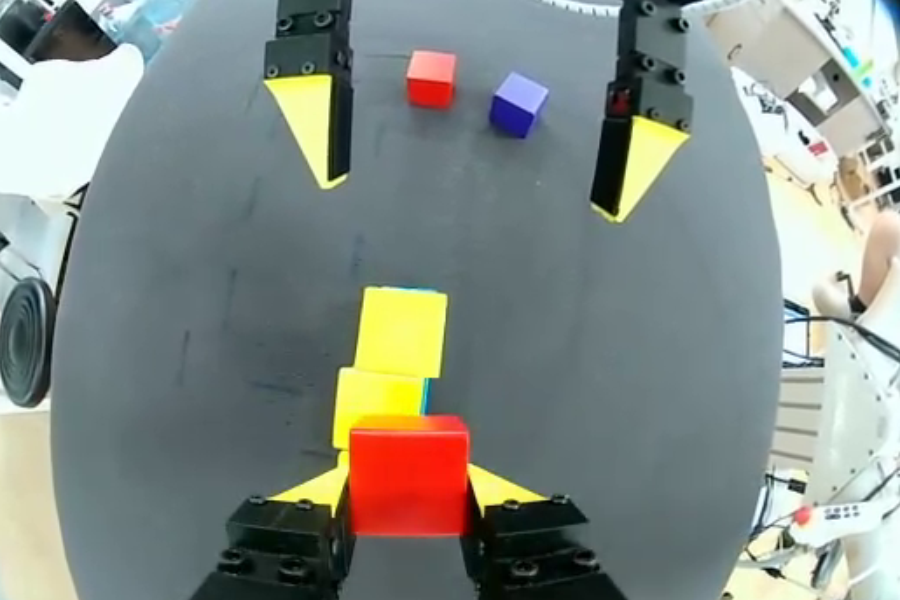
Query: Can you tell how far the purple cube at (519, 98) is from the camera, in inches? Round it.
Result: Approximately 8 inches
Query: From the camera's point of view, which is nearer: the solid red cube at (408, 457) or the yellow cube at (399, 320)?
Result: The solid red cube
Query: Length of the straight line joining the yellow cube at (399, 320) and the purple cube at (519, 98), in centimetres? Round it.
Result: Approximately 18 centimetres
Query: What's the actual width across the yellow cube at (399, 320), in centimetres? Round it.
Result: Approximately 3 centimetres
